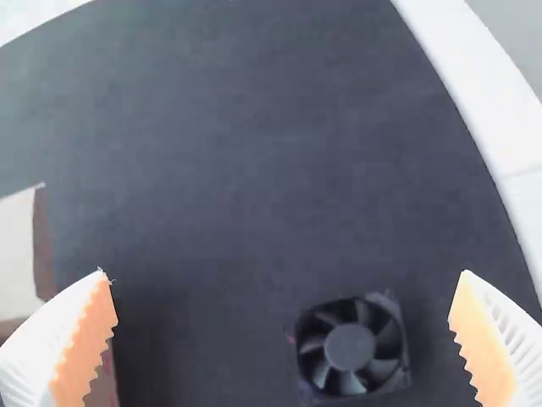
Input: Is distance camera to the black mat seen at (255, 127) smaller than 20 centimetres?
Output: No.
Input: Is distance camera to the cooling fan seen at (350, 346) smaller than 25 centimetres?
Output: No.
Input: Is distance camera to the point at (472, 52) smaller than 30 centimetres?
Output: No.
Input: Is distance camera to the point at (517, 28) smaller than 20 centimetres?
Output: No.
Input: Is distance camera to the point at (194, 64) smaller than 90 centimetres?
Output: Yes.
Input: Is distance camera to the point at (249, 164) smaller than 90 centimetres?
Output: Yes.
